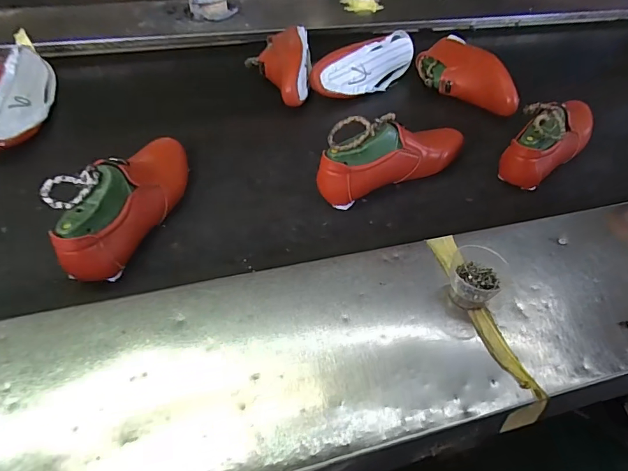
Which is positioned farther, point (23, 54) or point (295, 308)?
point (23, 54)

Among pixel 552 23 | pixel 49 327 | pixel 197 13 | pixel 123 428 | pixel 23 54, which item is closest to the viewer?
pixel 123 428

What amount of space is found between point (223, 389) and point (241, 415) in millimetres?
34

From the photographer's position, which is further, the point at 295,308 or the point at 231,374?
the point at 295,308

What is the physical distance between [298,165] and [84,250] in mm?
331

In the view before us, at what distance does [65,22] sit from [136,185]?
2.331ft

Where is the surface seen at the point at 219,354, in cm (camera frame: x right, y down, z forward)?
(-9.4, 12.0, 44.9)

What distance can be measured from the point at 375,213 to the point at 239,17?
678 mm

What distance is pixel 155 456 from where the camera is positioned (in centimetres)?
39.2

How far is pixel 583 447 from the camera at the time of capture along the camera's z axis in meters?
1.002

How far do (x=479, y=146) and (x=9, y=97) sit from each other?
772 mm

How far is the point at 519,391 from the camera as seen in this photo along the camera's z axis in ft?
1.360

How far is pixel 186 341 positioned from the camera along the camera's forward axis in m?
0.457

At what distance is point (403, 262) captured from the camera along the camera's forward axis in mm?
525

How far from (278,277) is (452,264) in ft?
0.680

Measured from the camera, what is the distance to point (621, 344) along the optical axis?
17.92 inches

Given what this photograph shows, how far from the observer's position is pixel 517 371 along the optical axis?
42.8 centimetres

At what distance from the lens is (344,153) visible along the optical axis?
61.1 centimetres

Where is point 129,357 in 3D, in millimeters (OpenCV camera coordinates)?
(-180, 120, 446)

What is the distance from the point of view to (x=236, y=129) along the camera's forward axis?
0.793 metres

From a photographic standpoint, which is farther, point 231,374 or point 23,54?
point 23,54

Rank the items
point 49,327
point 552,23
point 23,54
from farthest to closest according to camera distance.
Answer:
point 552,23 → point 23,54 → point 49,327

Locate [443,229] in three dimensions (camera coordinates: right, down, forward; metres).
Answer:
(0.187, -0.008, 0.619)
